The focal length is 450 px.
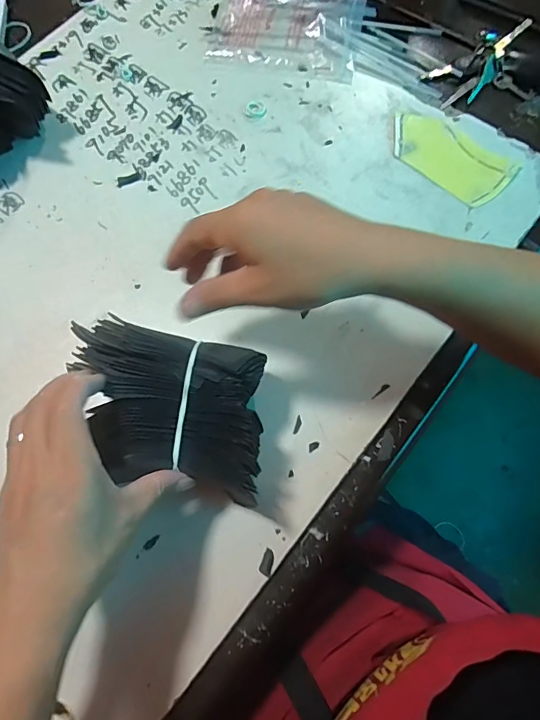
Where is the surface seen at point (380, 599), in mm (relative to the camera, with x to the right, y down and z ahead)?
(102, 222, 415)

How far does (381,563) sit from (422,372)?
224 mm

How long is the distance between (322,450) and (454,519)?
0.871 m

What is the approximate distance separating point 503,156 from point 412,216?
0.383 feet

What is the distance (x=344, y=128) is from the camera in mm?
472

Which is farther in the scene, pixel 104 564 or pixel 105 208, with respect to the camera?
pixel 105 208

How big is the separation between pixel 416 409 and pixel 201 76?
428mm

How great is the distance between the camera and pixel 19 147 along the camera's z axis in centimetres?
47.5

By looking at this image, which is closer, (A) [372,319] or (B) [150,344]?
(B) [150,344]

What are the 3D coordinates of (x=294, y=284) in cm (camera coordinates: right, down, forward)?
(1.4, -4.3, 25.6)

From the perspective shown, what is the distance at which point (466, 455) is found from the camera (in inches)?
43.35

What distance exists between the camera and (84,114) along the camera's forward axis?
0.489 m

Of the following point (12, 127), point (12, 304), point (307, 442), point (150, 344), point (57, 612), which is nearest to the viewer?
point (57, 612)

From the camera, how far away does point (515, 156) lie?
45.0 cm

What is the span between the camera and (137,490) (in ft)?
0.904

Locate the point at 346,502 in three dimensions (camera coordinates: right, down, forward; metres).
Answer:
(0.062, 0.115, 0.360)

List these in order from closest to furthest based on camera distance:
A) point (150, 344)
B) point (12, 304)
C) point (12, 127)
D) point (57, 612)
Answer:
1. point (57, 612)
2. point (150, 344)
3. point (12, 304)
4. point (12, 127)

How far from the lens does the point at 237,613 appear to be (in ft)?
1.091

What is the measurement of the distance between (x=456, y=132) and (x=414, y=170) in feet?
0.212

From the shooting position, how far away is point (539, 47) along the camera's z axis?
1.615 feet

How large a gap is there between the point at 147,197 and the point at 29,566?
0.350 meters

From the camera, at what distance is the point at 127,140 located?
0.476 m

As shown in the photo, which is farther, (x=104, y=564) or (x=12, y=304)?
(x=12, y=304)
